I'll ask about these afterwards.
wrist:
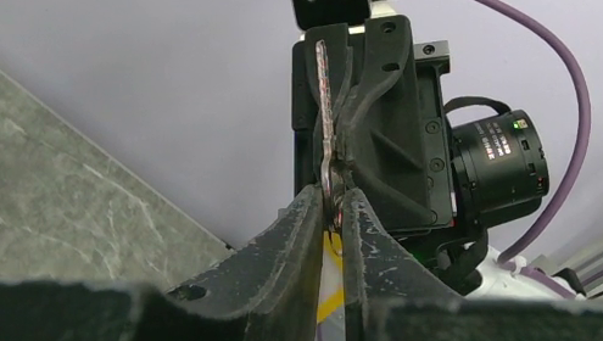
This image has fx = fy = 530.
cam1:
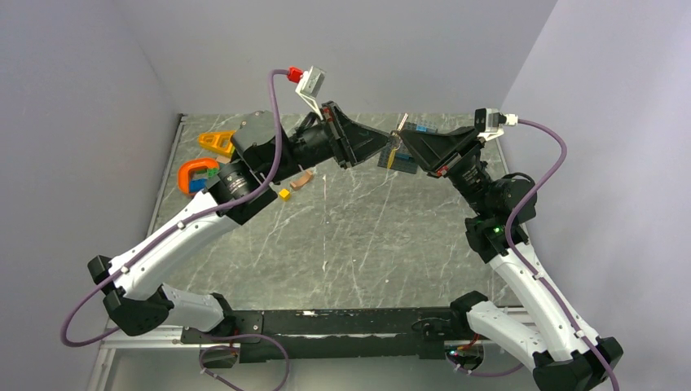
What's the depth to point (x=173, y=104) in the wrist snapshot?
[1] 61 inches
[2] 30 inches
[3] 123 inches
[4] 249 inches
2

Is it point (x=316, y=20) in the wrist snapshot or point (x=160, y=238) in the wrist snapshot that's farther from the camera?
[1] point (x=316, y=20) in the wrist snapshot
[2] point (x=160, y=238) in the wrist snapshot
2

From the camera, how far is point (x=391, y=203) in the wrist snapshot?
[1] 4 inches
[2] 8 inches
2

